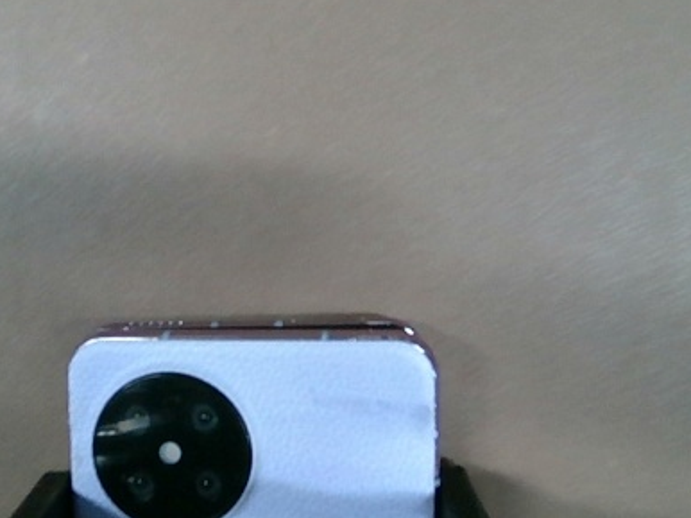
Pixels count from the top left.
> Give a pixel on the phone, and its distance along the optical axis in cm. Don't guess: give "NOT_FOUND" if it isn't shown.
column 256, row 495, 13.4cm
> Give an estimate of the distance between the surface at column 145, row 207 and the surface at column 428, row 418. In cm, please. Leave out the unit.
7.4
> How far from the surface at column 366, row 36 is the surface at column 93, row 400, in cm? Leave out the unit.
9.3
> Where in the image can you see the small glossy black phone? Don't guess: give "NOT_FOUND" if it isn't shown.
NOT_FOUND
